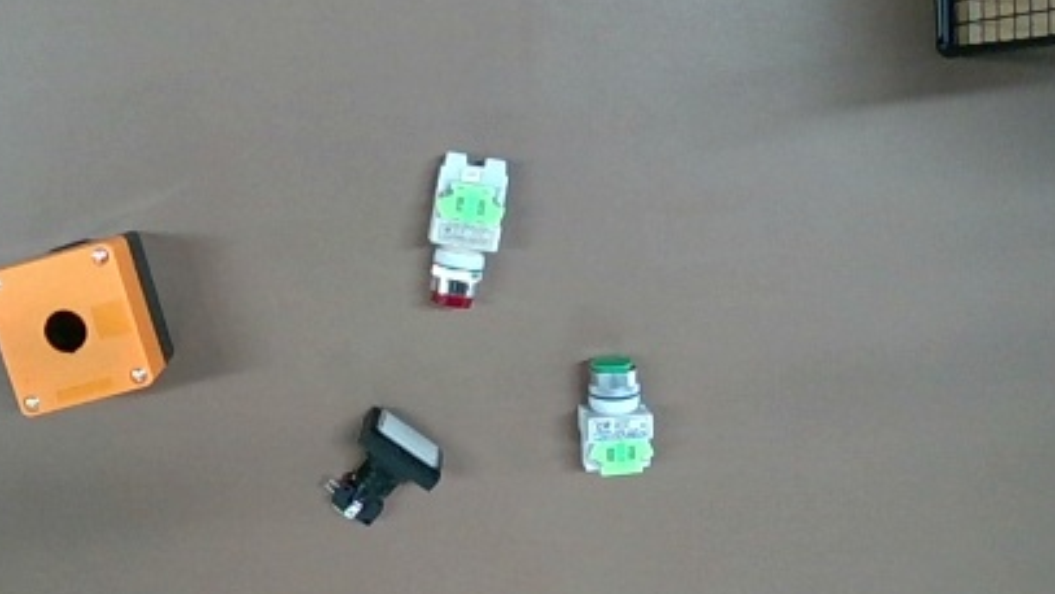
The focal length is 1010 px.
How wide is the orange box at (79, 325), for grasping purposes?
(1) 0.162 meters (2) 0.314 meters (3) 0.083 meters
3
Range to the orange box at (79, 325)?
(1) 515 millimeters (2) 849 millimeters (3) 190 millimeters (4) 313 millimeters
1
